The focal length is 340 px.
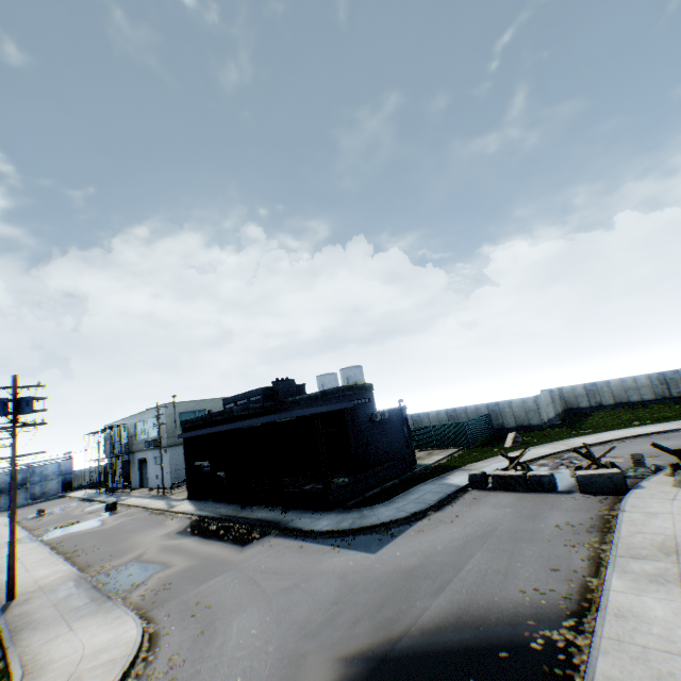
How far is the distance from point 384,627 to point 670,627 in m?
6.13

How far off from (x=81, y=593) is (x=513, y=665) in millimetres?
16523

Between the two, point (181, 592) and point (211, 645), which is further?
point (181, 592)

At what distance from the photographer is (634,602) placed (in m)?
7.83

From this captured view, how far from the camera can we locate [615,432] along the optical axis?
26.7m

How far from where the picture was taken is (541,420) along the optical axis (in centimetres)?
3397

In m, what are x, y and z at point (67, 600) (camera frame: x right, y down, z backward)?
(-10.98, 10.47, -13.70)

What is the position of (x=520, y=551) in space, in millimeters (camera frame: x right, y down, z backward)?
(6075, 7114, -11469)

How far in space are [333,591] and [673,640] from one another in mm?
8405

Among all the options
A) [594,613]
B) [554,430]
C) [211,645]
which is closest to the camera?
[594,613]

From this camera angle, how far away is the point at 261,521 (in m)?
19.9

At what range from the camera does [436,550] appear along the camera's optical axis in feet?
41.5

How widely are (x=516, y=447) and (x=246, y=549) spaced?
73.6ft

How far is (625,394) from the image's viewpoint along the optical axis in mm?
39188

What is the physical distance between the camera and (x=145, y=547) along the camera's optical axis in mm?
19672

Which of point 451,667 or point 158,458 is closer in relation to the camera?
point 451,667

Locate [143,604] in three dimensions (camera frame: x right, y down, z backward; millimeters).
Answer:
(-7296, 9774, -12586)

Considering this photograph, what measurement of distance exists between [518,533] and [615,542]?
306 cm

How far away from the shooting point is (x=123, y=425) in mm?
51062

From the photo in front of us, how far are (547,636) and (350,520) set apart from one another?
10728mm

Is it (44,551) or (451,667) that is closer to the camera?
(451,667)

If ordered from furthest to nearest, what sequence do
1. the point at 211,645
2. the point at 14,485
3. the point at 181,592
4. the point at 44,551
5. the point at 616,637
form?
the point at 44,551
the point at 14,485
the point at 181,592
the point at 211,645
the point at 616,637

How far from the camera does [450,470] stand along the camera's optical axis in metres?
24.4
